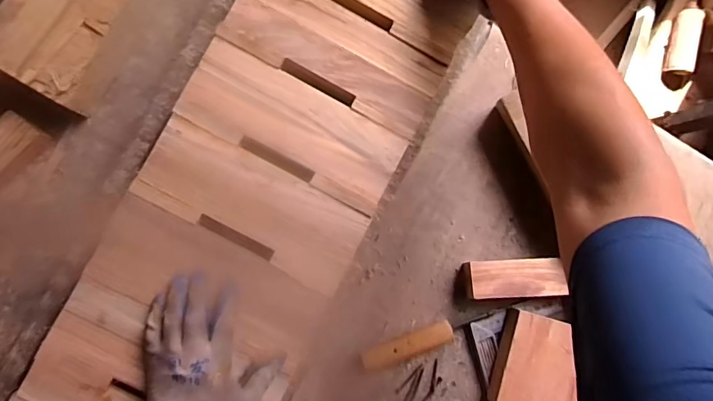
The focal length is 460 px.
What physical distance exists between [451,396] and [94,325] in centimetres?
45.0

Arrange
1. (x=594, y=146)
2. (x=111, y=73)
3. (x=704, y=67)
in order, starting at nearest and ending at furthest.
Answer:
(x=594, y=146) → (x=111, y=73) → (x=704, y=67)

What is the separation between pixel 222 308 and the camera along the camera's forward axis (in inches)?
19.43

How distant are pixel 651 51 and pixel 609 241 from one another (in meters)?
1.29

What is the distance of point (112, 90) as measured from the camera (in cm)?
58.7

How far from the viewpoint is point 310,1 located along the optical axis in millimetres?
531

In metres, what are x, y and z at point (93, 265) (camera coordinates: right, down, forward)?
(-0.281, 0.070, 0.492)

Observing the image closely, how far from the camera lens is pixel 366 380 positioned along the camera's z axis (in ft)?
2.04

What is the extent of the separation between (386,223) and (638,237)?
357mm

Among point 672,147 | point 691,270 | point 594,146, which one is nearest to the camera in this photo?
point 691,270

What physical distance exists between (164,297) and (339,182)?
0.23 metres

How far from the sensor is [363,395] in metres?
0.62

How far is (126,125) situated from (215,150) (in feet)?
0.54

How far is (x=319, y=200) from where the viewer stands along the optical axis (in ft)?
1.73

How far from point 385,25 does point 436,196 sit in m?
0.23

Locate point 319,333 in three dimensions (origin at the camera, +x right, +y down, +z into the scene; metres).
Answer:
(-0.050, 0.177, 0.614)

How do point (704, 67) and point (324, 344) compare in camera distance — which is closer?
point (324, 344)

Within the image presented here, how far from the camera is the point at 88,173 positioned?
0.59 meters

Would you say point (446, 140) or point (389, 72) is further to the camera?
point (446, 140)

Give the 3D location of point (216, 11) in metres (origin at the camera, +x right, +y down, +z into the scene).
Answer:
(-0.171, -0.232, 0.563)

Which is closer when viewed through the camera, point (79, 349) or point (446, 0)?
point (79, 349)

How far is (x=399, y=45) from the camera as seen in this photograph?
54.1 centimetres

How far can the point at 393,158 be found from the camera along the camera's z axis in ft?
1.75
